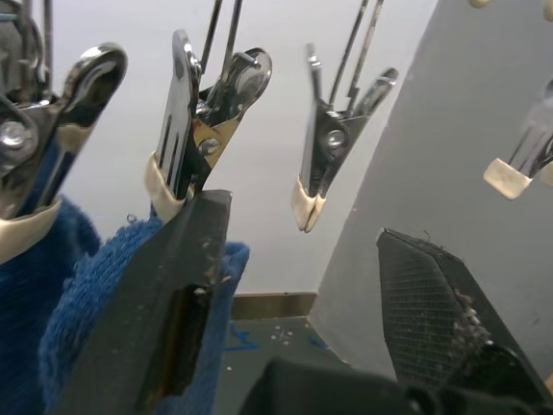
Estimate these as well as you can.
- depth of the surface at (x=428, y=336): 75 mm
- camera proximity the surface at (x=5, y=265) vs the surface at (x=463, y=354): The surface at (x=463, y=354)
- camera proximity the surface at (x=52, y=137) vs the surface at (x=162, y=304): The surface at (x=162, y=304)
- the surface at (x=12, y=155) camera range: 92 mm
- measured depth of the surface at (x=93, y=90): 94 mm
- the surface at (x=12, y=155) to the surface at (x=162, y=304) dist: 62 mm
